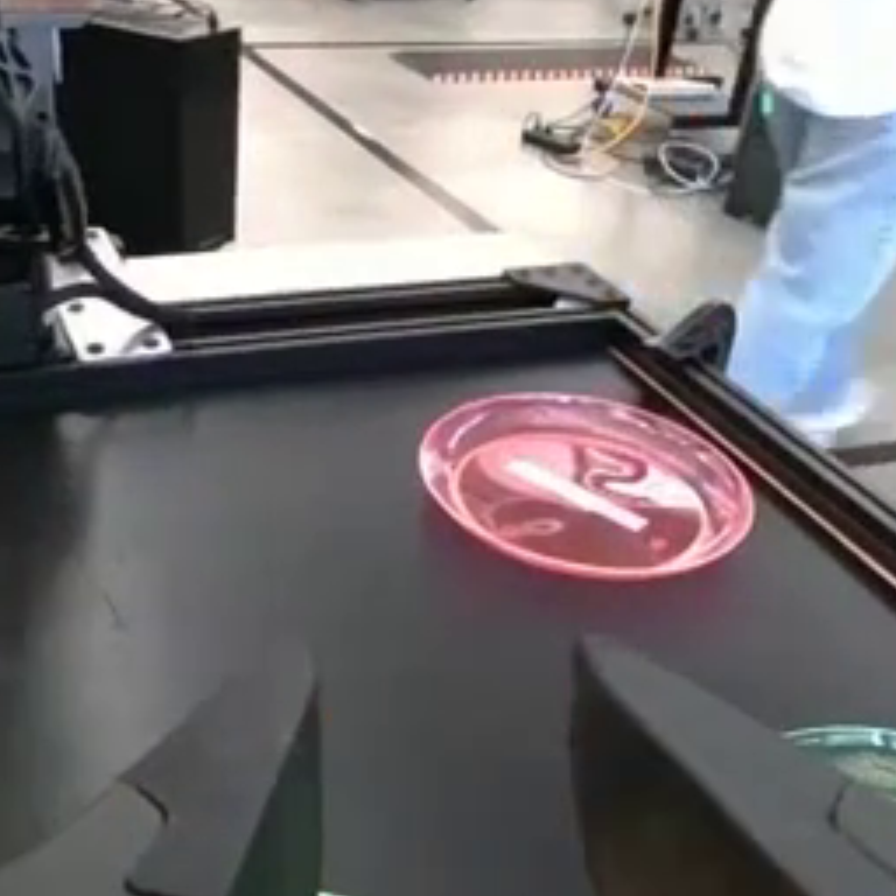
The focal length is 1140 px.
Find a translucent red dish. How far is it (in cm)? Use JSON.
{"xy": [568, 477], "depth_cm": 55.9}
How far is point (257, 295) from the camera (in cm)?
68.6
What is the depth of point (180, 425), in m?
0.586
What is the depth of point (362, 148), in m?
3.944
